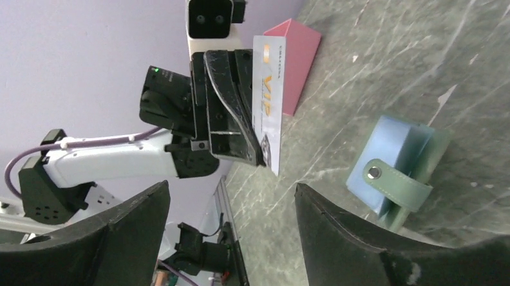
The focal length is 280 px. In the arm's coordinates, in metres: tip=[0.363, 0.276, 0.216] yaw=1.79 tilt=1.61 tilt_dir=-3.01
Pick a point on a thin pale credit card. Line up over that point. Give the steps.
Thin pale credit card: at (270, 45)
Where the gripper would land: (474, 260)
Error right in the picture ≈ 0.051 m (measured parallel to the ground, though from here the point appears left of the landing spot)
Error up in the picture ≈ 0.076 m
Picture right, in the arm's axes = (cos(yaw), sin(yaw)) = (cos(1.79), sin(1.79)) = (-0.217, 0.976)
Picture up, in the arm's axes = (-sin(yaw), cos(yaw)) = (-0.976, -0.217)
Move = error right × picture right + error up × picture up = 0.051 × (-0.217, 0.976) + 0.076 × (-0.976, -0.217) = (-0.085, 0.033) m
New position = tip + move = (0.363, 0.276) + (-0.085, 0.033) = (0.278, 0.309) m
Distance to move = √((-0.085)² + 0.033²) = 0.091 m
Lined up before moving (within 0.02 m)? 0.091 ≥ 0.02, so no
